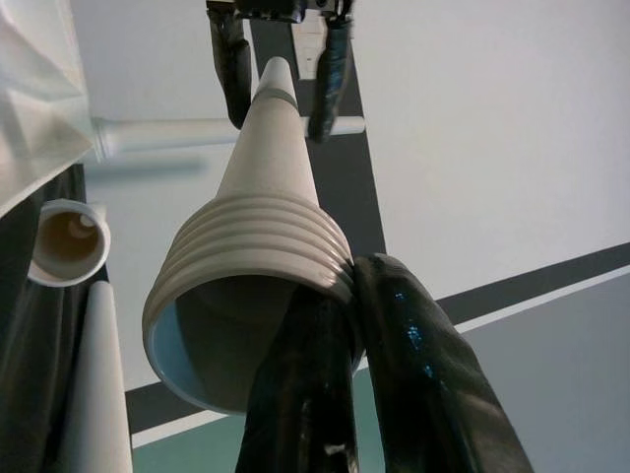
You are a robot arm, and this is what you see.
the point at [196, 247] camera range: 79 millimetres
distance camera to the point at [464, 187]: 929 millimetres
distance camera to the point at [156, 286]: 78 millimetres
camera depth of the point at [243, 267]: 71 millimetres
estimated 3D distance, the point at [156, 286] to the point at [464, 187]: 938 millimetres
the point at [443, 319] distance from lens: 69 millimetres
